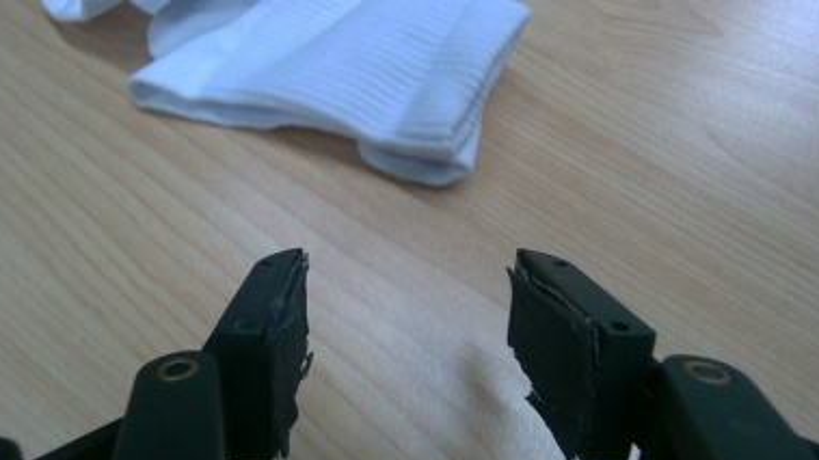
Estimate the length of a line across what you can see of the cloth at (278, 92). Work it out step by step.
True size ≈ 13.5 cm
Edges: (130, 92), (489, 92)
Size in the image = 489 − 130 = 359 px
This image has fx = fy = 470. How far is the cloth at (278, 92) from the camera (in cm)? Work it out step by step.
Depth = focal length × true size / size in the image = 470 × 13.5 / 359 = 17.7 cm
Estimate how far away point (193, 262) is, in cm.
15.5
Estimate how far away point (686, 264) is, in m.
0.143
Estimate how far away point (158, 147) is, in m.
0.177
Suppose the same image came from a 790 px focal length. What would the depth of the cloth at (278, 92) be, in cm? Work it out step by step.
Depth = focal length × true size / size in the image = 790 × 13.5 / 359 = 29.7 cm
